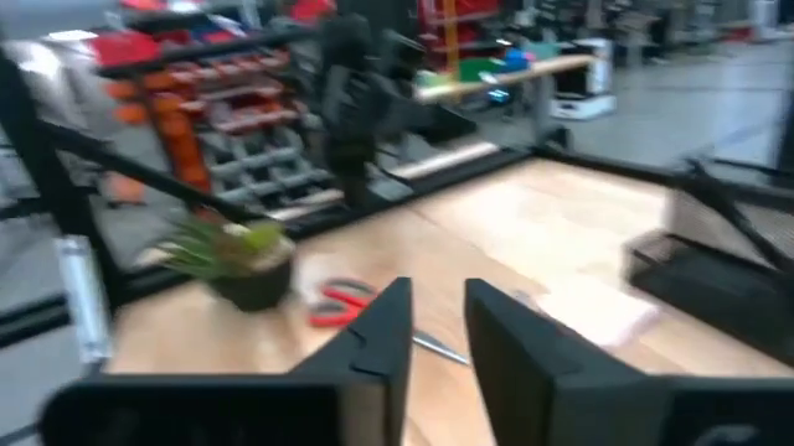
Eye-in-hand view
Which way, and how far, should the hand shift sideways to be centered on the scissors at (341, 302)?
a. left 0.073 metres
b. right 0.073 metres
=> a
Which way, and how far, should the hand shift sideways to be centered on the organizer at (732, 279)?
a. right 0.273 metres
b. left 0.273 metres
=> a
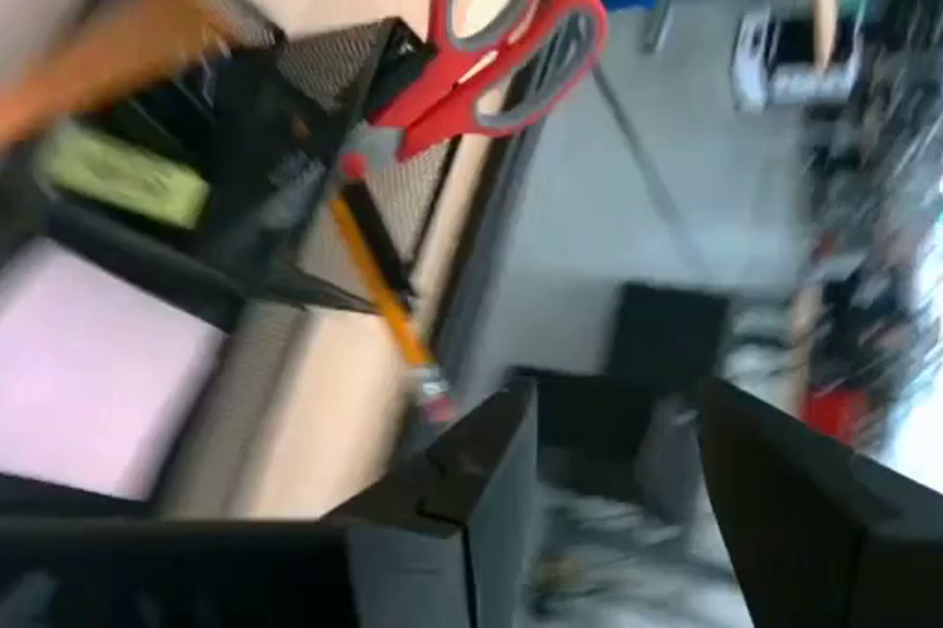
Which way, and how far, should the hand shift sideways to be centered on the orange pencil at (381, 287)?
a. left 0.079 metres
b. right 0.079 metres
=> a
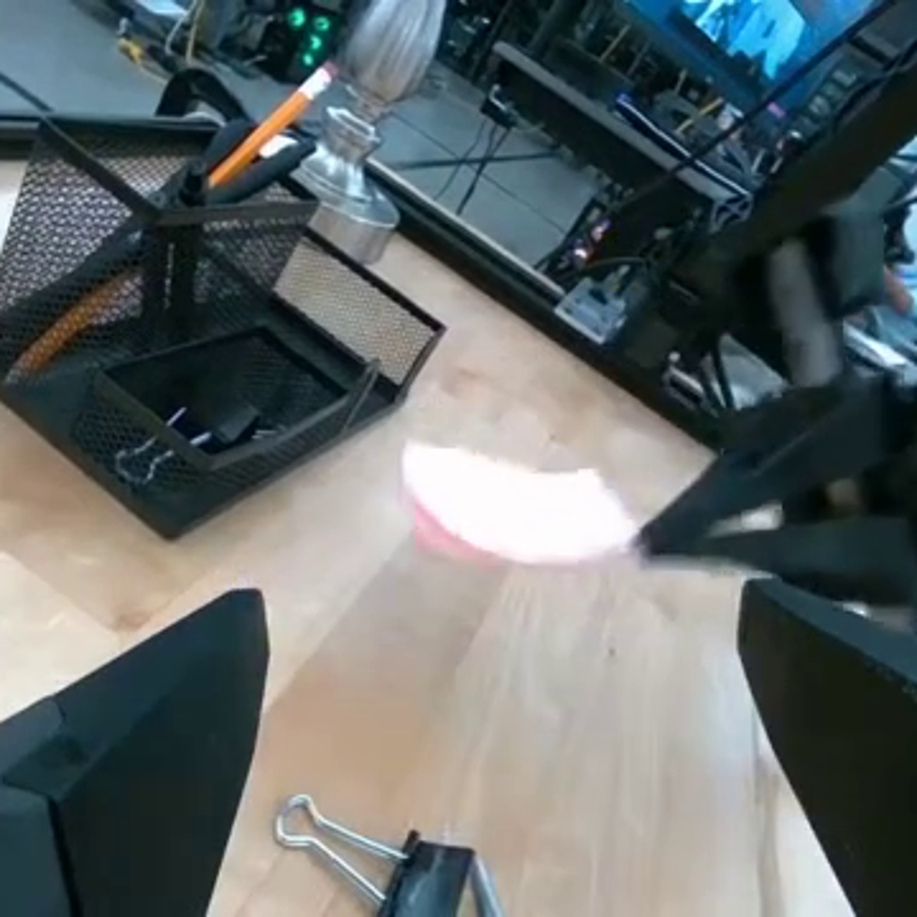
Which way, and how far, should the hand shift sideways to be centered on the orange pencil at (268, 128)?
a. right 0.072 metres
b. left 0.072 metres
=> b
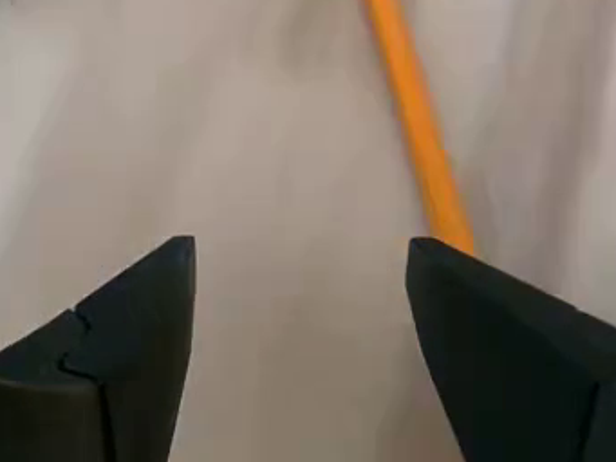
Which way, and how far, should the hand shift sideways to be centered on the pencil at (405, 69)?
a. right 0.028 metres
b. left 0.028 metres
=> a
